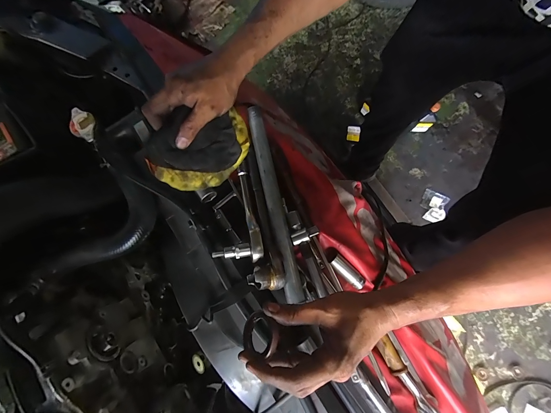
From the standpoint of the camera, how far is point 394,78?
1.890 ft

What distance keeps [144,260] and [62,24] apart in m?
0.505

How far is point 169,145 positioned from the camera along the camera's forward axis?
1.149 ft

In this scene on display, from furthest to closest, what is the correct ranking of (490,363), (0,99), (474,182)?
(474,182) → (490,363) → (0,99)

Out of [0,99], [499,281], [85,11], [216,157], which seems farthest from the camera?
[85,11]

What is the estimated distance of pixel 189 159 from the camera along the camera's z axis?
37.1cm

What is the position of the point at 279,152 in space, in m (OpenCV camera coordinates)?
(0.008, -0.096, 0.465)

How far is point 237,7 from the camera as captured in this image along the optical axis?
1798mm

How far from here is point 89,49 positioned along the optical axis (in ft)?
1.624

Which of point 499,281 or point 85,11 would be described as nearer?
point 499,281

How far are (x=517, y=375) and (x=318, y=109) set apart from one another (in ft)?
5.522

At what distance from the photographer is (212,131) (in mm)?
374

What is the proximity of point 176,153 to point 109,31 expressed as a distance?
0.373 m

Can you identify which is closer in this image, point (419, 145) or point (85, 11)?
point (85, 11)

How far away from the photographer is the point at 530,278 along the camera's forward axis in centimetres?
26.0

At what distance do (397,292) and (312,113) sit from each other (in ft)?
4.779

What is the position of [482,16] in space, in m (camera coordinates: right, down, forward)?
(0.341, -0.312, 0.431)

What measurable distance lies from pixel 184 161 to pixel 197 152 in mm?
22

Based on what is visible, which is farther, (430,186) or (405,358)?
(430,186)

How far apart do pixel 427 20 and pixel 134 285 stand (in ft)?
2.539

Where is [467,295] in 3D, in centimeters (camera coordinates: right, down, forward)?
(20.4, 9.4, 27.7)

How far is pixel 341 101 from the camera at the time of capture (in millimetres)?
1608

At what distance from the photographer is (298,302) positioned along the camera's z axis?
1.227 ft
